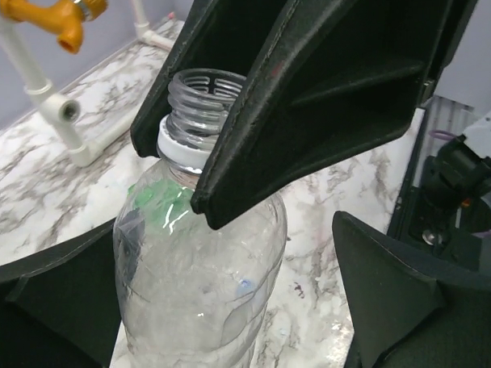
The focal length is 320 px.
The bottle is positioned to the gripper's left.
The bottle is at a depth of 10.2 cm.
